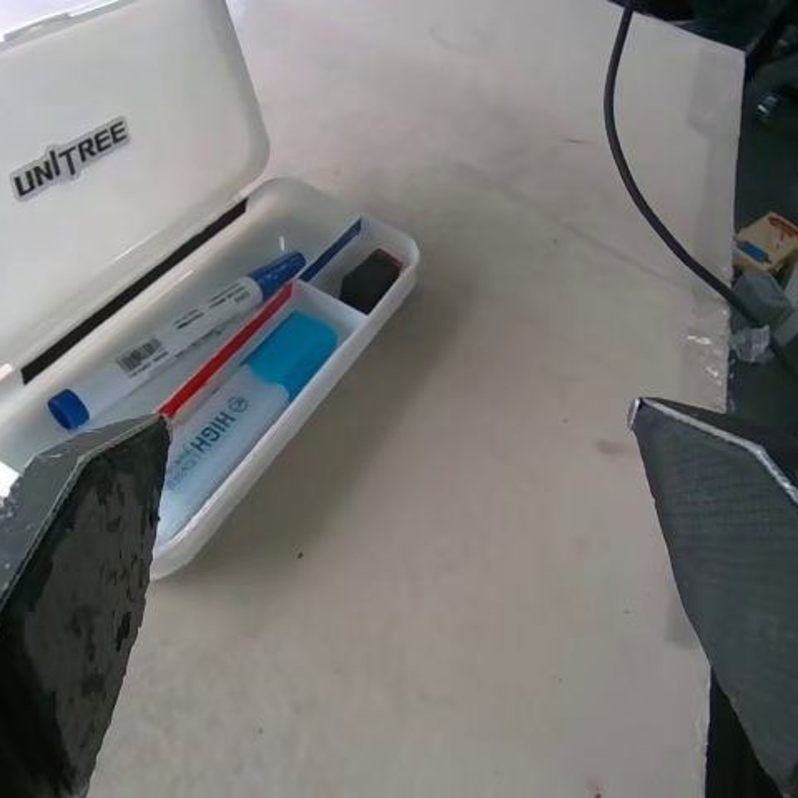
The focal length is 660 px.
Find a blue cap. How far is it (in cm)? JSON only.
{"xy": [301, 344], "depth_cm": 25.3}
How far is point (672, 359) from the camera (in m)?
0.305
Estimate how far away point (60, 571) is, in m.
0.065
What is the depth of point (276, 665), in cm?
18.7
